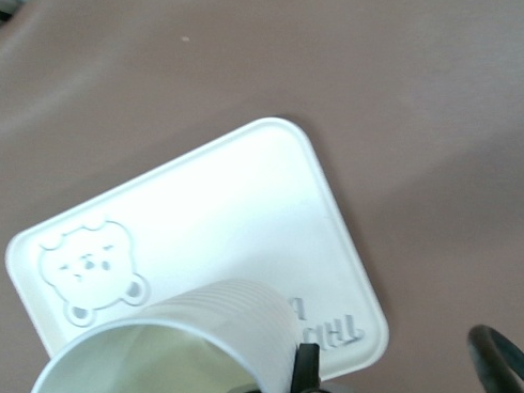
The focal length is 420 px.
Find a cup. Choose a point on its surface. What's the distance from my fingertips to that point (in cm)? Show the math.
Where the fingertips would meet: at (294, 364), depth ≈ 16.4 cm
Cup: at (197, 330), depth ≈ 11.0 cm
Forward = object depth - fingertip depth = 11.0 - 16.4 = -5.4 cm
Right of the fingertips ≈ -2.3 cm
Down from the fingertips ≈ -2.9 cm
Straight-line distance = √(forward² + right² + down²) = √((-5.4)² + (-2.3)² + (-2.9)²) = 6.5 cm
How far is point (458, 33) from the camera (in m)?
0.31
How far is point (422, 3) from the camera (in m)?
0.31
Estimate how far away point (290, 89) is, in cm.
33.5
